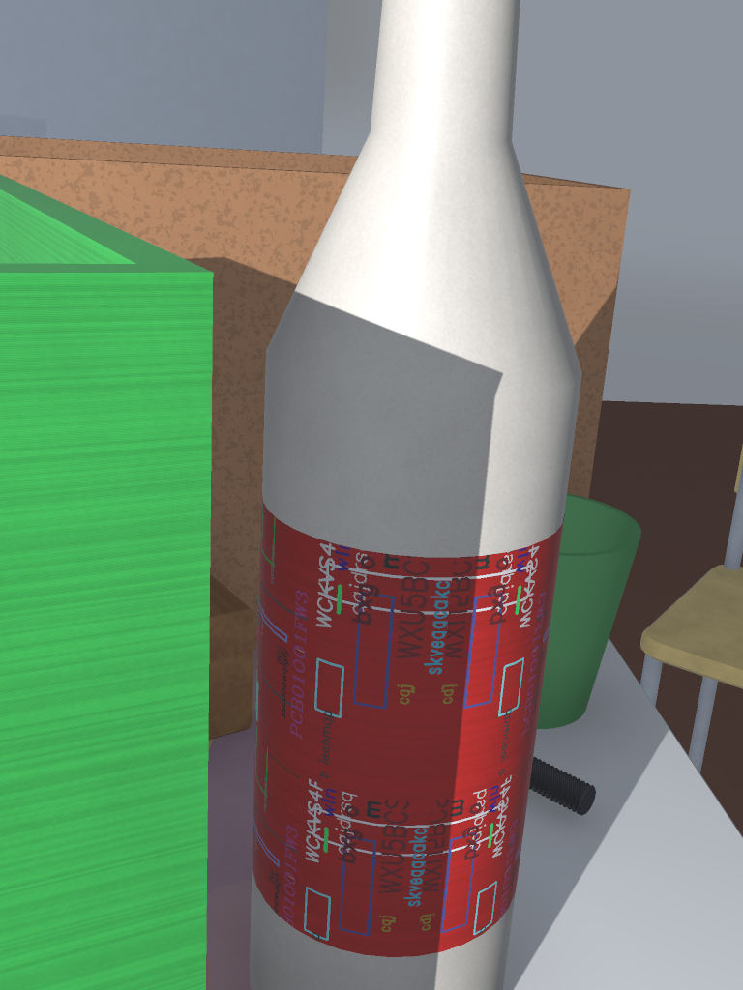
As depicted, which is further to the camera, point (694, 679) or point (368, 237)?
point (694, 679)

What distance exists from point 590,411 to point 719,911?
9.17 inches

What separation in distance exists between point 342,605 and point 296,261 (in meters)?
0.241

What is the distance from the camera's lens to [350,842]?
0.839 ft

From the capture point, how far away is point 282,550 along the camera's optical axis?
0.808ft

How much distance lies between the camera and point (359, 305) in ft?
0.730

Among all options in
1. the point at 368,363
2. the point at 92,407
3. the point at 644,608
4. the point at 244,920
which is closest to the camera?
the point at 92,407

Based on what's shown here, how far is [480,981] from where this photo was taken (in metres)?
0.282

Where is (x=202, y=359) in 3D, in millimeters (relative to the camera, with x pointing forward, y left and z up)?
(131, 21, 17)

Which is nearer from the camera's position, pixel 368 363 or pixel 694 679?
pixel 368 363

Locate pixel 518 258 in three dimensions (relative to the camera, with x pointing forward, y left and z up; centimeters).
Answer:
(22.6, -3.2, 5.1)

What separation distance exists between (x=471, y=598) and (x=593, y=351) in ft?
0.919

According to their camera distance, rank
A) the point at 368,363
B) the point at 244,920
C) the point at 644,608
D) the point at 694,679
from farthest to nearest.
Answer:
the point at 644,608, the point at 694,679, the point at 244,920, the point at 368,363

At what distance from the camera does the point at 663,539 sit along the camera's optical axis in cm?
333.6

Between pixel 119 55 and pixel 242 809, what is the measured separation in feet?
15.046

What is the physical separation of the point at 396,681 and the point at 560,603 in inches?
7.60

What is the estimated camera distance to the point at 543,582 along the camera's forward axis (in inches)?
9.80

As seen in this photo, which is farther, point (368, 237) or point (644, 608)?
point (644, 608)

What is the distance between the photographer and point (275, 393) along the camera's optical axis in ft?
0.785

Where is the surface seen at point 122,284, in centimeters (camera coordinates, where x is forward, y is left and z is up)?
(12.4, 3.0, 2.5)

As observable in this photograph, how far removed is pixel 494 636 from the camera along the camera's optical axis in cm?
24.1

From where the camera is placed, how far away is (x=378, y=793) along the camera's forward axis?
0.250 meters

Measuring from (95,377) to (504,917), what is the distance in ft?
0.707
